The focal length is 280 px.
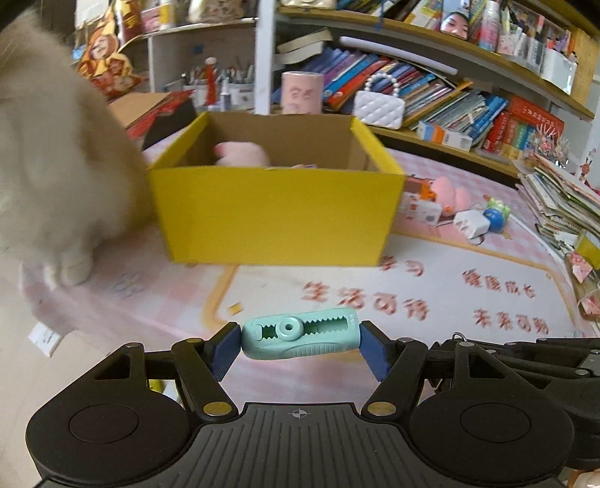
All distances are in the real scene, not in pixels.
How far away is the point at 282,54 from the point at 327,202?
0.57m

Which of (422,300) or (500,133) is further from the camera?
(500,133)

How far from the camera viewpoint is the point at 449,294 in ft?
0.98

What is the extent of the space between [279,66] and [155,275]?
63.0cm

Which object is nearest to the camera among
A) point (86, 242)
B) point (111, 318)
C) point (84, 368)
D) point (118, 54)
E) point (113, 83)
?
point (84, 368)

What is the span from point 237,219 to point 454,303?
0.841ft

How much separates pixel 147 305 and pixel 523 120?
39.05 inches

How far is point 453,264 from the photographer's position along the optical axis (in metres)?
0.34

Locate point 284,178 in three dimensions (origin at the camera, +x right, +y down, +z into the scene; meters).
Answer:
(-0.015, -0.070, 0.235)

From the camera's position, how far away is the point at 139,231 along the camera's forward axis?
334 millimetres

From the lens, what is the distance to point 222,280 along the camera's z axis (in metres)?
0.29

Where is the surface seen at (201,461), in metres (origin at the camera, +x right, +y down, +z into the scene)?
(-0.019, 0.039, 0.042)

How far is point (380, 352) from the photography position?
0.354 ft

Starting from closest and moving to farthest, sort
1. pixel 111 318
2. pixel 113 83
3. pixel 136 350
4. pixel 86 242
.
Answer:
pixel 136 350
pixel 111 318
pixel 86 242
pixel 113 83

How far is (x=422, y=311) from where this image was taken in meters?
0.28

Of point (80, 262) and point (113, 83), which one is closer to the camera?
point (80, 262)

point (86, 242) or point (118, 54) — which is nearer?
point (86, 242)

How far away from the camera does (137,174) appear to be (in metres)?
0.30

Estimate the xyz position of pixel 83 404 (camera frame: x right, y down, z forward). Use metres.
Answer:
(-0.057, 0.038, 0.049)

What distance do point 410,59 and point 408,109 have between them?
0.466 feet

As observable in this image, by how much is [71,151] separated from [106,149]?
0.199 ft

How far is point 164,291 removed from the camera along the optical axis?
0.885ft

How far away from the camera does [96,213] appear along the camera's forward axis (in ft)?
0.83
